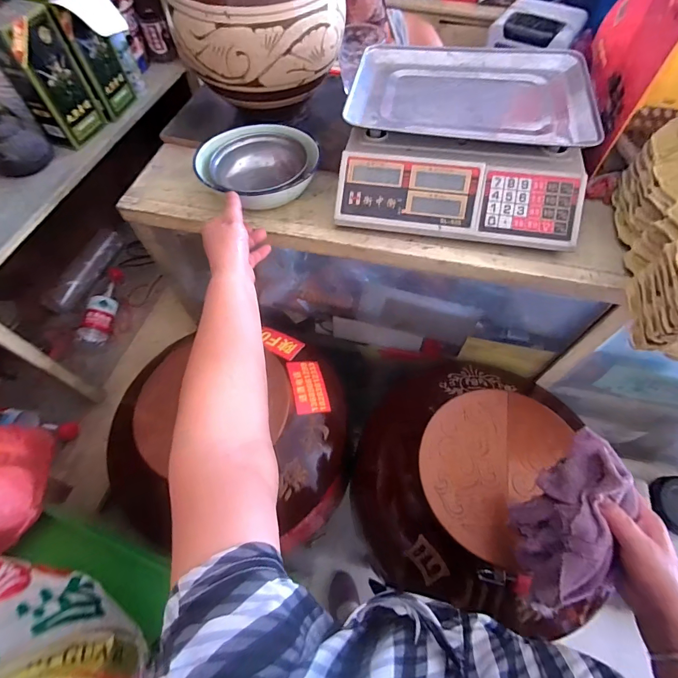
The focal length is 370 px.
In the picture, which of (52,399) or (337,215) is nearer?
(337,215)

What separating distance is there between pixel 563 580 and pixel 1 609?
0.51m

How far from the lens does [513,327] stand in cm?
61.7

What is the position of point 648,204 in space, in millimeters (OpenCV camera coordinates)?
(380, -166, 455)

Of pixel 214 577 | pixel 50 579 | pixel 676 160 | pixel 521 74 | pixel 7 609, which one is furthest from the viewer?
pixel 521 74

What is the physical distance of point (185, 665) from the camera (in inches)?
6.75

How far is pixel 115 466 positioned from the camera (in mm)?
630

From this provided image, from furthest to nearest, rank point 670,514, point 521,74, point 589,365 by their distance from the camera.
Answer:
point 670,514 → point 589,365 → point 521,74

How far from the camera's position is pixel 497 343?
646 mm

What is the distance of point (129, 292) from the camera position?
96.4 cm

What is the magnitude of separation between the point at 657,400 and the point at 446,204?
0.54 m

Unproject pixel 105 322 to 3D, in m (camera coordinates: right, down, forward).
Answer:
(-0.551, -0.039, 0.875)

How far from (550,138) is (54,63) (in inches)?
30.66

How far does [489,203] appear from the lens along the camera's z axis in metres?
0.48

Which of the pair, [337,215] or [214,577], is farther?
[337,215]

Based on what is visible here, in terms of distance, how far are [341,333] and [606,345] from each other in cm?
44.0

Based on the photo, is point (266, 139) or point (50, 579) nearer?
point (50, 579)

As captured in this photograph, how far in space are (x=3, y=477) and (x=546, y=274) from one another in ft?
2.37

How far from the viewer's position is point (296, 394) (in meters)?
0.62

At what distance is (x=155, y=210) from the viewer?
1.805 ft

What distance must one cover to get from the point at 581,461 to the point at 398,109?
498 mm

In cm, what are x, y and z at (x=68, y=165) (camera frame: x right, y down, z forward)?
(-50.1, -32.1, 68.5)

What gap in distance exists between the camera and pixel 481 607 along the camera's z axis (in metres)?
0.47
